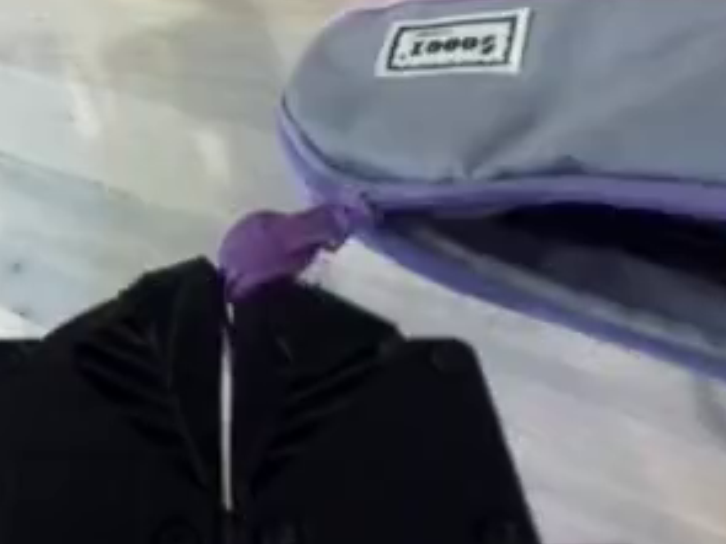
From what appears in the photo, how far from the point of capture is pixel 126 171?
39.0cm

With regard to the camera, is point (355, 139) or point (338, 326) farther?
point (355, 139)

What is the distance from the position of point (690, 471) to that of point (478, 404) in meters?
0.216

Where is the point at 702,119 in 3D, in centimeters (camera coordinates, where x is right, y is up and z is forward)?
(7.3, 3.4, 21.1)

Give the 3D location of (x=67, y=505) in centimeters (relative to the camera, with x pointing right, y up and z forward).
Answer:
(-3.9, -3.1, 11.6)

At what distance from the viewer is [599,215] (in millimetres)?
242

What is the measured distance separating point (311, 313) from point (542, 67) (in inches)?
4.33

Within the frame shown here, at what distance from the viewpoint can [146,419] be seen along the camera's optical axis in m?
0.133

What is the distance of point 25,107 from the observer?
402 millimetres

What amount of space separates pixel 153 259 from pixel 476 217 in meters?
0.210

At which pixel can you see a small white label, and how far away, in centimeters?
[454, 43], 24.8 centimeters

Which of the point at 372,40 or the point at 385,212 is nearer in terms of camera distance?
the point at 385,212

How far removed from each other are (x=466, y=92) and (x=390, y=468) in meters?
0.137

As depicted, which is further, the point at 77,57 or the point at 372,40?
the point at 77,57

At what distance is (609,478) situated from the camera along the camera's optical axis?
34.4cm

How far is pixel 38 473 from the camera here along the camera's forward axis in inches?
4.74

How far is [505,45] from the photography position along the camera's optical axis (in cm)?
24.1

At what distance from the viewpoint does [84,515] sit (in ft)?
0.375
